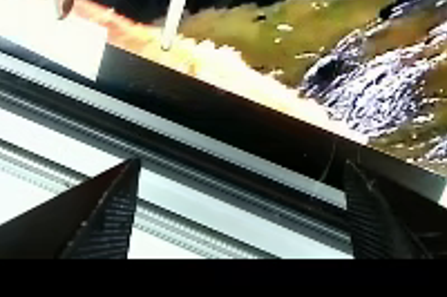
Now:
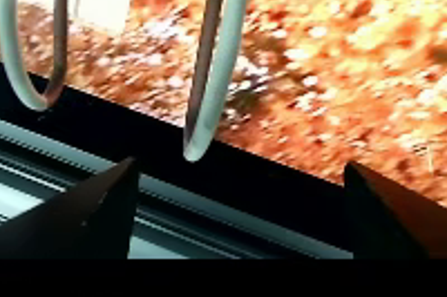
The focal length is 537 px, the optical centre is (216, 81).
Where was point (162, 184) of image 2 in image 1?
[133, 108]
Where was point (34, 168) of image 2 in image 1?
[30, 95]
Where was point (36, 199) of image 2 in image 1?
[29, 122]
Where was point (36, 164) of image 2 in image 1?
[32, 92]
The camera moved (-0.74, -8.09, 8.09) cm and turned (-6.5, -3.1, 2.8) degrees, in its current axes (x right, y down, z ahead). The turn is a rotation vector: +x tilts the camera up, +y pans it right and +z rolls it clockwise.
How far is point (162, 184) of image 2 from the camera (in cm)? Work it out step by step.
Same point in image 1: (133, 108)
Lens distortion: small
Corrected for the turn = (133, 108) rotated by (6.5, 3.1, -2.8) degrees = (162, 50)
Disparity in y = 50 - 184 = -134 px
Pixels from centre = 50 - 81 = -31 px
Depth = (focal length * move down - pixels from centre * move ahead) / disparity = (537 * (-8.09) - (-31) * 8.09) / (-134) = (-4344.33 - (-250.79)) / (-134) = -4093.54 / (-134) = 30.5 cm
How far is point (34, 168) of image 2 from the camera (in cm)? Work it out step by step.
Same point in image 1: (30, 95)
Lens distortion: small
Corrected for the turn = (30, 95) rotated by (6.5, 3.1, -2.8) degrees = (61, 43)
Disparity in y = 43 - 168 = -125 px
Pixels from centre = 43 - 81 = -38 px
Depth = (focal length * move down - pixels from centre * move ahead) / disparity = (537 * (-8.09) - (-38) * 8.09) / (-125) = (-4344.33 - (-307.42)) / (-125) = -4036.91 / (-125) = 32.3 cm
